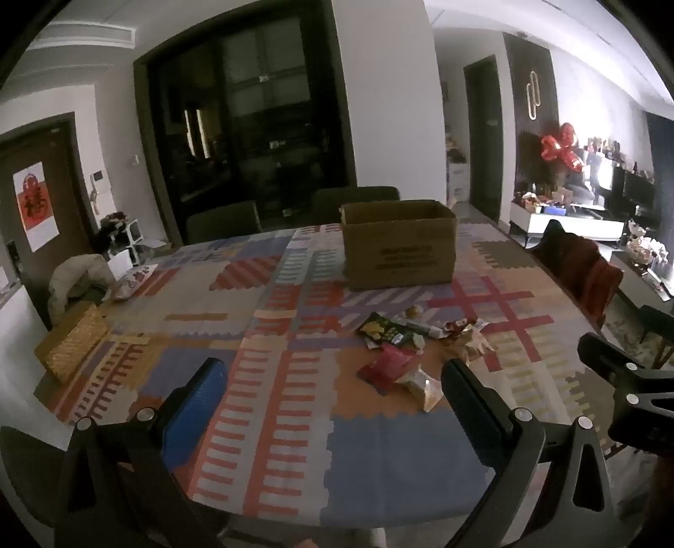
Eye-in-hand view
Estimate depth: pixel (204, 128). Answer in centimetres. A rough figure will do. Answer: Looks like 152 cm.
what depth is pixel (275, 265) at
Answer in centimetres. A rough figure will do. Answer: 71 cm or so.
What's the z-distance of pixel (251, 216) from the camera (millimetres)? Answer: Roughly 1034 mm.
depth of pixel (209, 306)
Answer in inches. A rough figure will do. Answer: Pixel (209, 306) sits about 23 in away.
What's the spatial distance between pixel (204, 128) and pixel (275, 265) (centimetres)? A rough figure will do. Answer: Best guess: 163 cm.
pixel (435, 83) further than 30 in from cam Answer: yes
